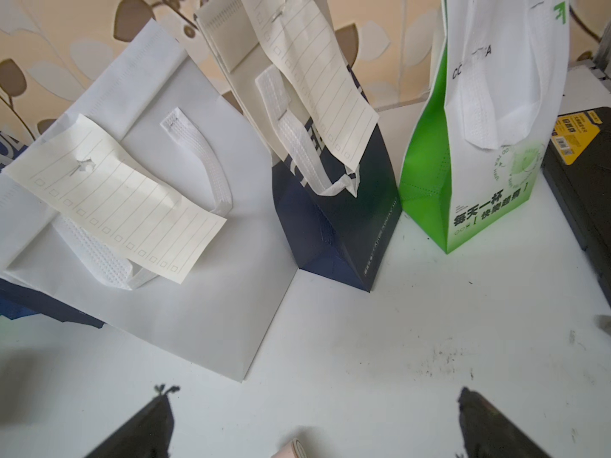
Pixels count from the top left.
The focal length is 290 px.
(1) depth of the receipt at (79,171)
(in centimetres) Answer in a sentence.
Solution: The distance from the camera to the receipt at (79,171) is 19.8 centimetres.
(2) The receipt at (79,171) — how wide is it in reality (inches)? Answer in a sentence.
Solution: A gripper closing on the receipt at (79,171) needs an opening of about 2.3 inches.
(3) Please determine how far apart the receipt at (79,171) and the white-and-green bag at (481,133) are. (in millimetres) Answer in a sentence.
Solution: Measured in 3D, the distance from the receipt at (79,171) to the white-and-green bag at (481,133) is 308 millimetres.
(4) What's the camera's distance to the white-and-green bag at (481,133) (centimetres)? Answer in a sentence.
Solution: The white-and-green bag at (481,133) appears at a camera distance of 23.7 centimetres.
